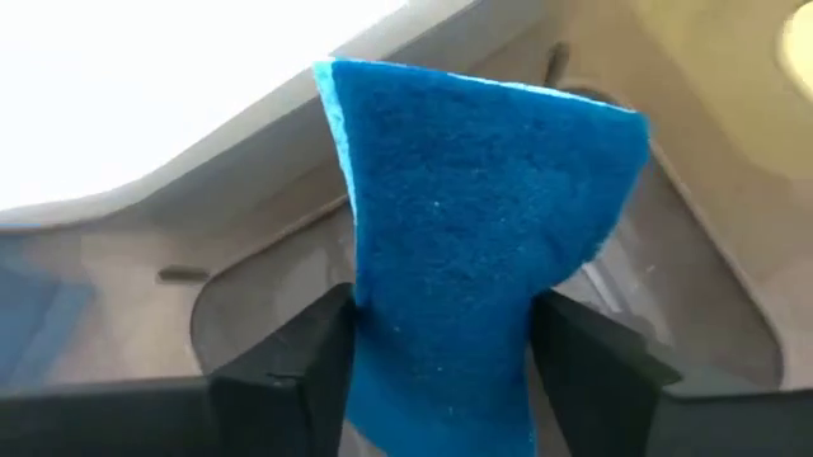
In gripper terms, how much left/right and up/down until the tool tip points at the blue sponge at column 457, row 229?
0.0cm right and 2.5cm up.
